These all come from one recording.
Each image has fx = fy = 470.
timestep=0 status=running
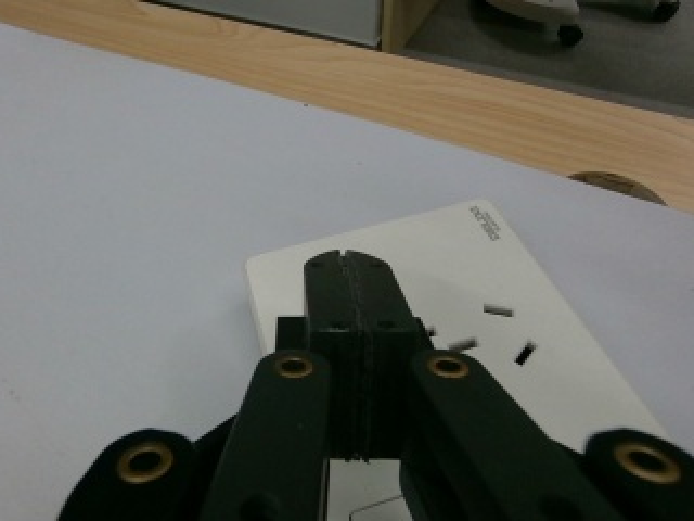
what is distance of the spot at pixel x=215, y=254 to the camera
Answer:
17.7 cm.
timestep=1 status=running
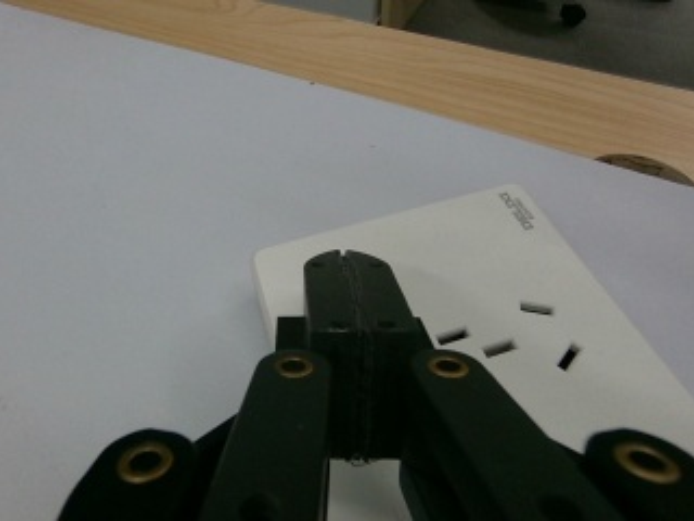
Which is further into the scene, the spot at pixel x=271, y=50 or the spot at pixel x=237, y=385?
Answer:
The spot at pixel x=271, y=50.
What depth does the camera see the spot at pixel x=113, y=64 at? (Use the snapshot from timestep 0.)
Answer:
26.4 cm.
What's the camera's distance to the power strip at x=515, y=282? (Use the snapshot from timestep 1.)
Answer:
12.6 cm.
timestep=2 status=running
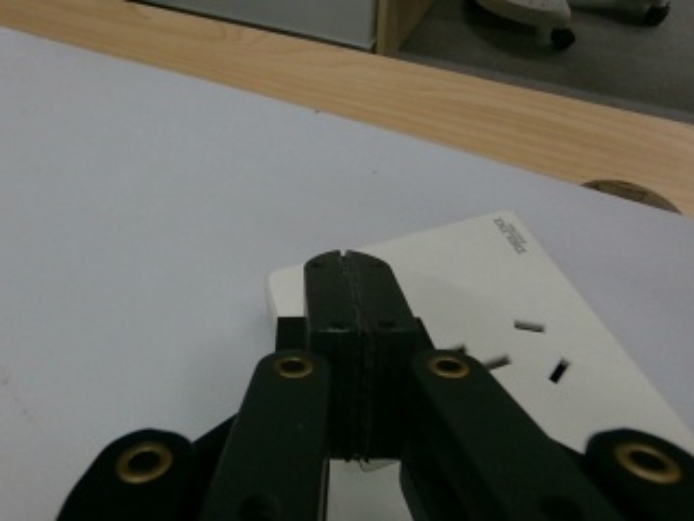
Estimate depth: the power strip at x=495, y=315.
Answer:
13.5 cm.
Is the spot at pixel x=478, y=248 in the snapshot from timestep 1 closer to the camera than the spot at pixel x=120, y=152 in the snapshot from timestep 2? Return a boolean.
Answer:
True
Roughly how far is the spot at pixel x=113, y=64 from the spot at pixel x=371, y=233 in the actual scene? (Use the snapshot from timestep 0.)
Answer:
21.2 cm.
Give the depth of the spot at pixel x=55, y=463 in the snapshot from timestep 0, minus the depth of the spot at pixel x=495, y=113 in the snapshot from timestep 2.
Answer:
-13.9 cm.
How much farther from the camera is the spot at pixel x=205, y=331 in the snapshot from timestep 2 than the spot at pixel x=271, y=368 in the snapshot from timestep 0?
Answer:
8.6 cm.
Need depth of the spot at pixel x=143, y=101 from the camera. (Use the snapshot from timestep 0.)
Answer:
24.0 cm.
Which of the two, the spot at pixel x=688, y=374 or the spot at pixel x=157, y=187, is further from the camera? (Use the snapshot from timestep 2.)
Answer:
The spot at pixel x=157, y=187.
